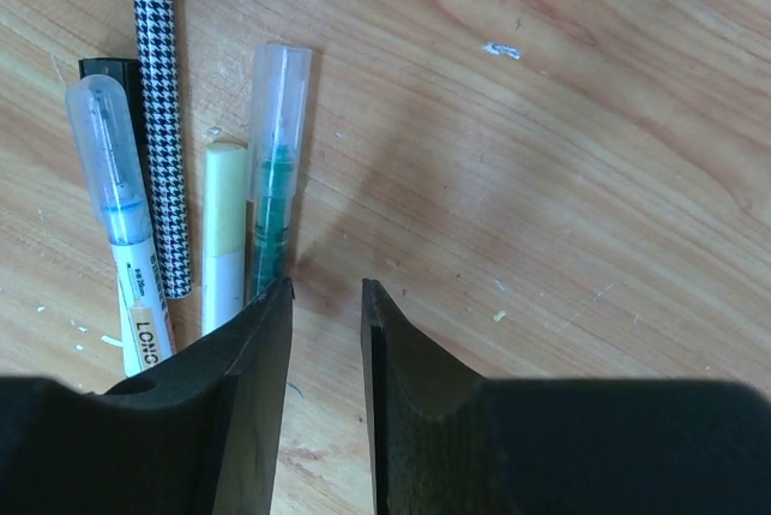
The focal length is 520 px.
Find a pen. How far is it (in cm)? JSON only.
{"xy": [282, 61], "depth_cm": 13.1}
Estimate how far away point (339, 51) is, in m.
0.136
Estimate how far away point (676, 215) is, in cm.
14.1
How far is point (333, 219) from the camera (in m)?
0.152
